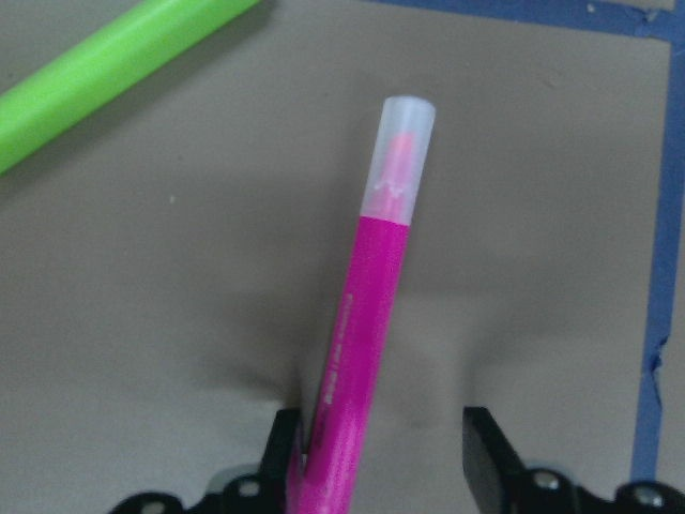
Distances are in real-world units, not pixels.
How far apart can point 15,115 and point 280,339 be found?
0.09 metres

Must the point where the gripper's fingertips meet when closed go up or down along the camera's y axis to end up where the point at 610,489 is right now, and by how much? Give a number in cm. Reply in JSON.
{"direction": "down", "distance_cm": 2.2}

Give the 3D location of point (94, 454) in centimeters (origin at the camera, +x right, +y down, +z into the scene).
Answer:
(-7.3, 5.8, 14.6)

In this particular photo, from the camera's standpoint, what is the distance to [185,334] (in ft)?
0.48

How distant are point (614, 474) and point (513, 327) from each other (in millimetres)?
65

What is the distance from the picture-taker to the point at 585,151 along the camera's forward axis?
16.1cm

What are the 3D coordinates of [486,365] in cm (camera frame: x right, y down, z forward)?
(4.6, 3.5, 16.1)

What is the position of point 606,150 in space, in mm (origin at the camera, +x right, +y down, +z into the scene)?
(85, -35, 162)

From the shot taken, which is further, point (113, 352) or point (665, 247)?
point (665, 247)

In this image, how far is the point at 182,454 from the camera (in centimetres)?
14.9

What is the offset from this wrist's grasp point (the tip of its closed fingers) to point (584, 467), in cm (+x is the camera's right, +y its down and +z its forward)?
(6.9, 1.3, 0.8)

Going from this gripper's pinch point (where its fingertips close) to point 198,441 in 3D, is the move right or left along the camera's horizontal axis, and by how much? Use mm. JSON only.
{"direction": "left", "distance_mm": 56}

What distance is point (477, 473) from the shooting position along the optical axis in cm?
13.6

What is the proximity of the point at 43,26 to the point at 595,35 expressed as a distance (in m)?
0.17

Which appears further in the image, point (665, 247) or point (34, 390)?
point (665, 247)

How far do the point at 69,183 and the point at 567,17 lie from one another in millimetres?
160

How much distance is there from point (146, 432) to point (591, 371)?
0.14 m

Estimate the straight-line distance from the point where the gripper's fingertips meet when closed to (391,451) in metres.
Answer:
0.005

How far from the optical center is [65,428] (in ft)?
0.47

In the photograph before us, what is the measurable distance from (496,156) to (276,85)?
0.234 feet

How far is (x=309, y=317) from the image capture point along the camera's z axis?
0.15 metres

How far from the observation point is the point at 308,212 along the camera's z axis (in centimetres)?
15.0

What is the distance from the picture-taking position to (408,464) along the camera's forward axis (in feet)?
0.52

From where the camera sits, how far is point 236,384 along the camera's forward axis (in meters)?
0.15
